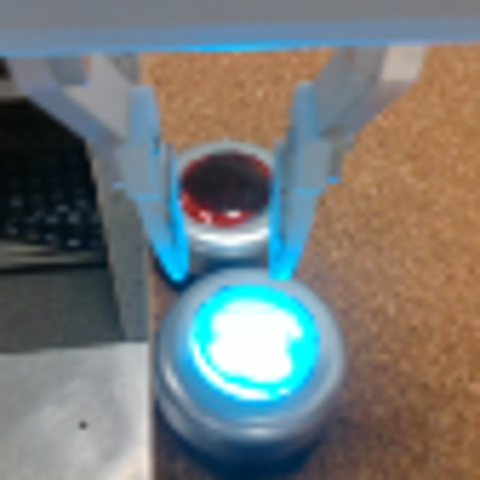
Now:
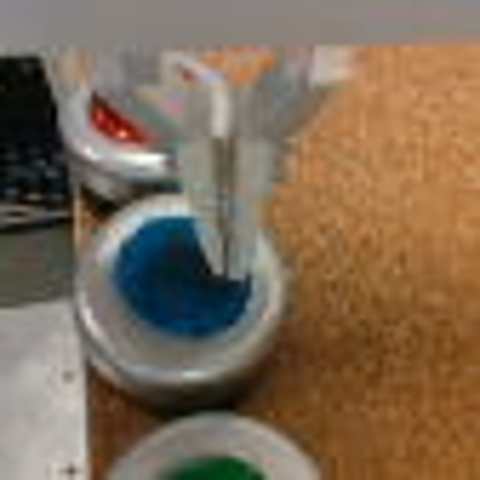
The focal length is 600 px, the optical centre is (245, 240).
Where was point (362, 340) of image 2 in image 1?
[410, 422]
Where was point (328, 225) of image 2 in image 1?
[379, 310]
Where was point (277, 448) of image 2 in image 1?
out of view
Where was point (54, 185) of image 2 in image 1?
[74, 231]
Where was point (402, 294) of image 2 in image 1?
[448, 380]
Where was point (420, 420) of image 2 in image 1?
out of view
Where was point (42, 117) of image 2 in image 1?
[70, 164]
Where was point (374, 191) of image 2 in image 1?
[421, 281]
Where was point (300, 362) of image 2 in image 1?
[351, 439]
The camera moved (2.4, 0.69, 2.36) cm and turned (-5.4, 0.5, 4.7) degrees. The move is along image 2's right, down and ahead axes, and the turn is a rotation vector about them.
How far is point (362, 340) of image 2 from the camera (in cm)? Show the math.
In image 1: (410, 422)
Lens distortion: small
Without the rotation = (410, 422) rotated by (5.4, -0.5, -4.7) degrees = (412, 348)
Shift in x = 412 − 362 = 50 px
Pixels from centre = 412 − 245 = 167 px
Depth = (focal length × move right − pixels from centre × move ahead) ÷ shift = (600 × 2.4 − 167 × 2.36) ÷ 50 = (1440 − 394.12) ÷ 50 = 1045.88 ÷ 50 = 20.9 cm
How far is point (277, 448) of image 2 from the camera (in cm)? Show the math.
In image 1: out of view, so can't triangulate
Estimated depth ≈ 16.1 cm
